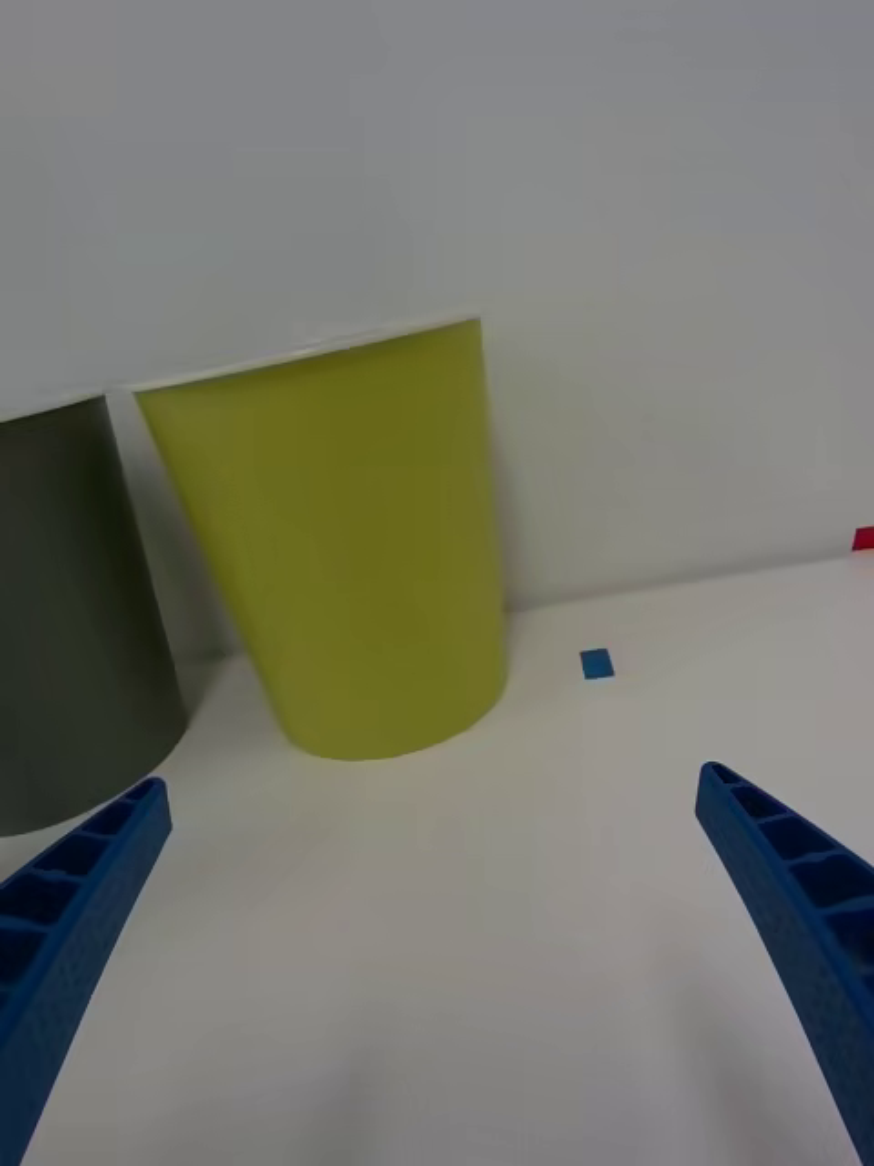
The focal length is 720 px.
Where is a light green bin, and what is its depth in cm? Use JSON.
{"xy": [345, 549], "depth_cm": 36.0}
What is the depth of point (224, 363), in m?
0.497
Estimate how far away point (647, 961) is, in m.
0.265
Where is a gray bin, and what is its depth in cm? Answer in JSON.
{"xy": [62, 611], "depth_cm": 39.0}
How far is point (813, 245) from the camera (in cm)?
46.2
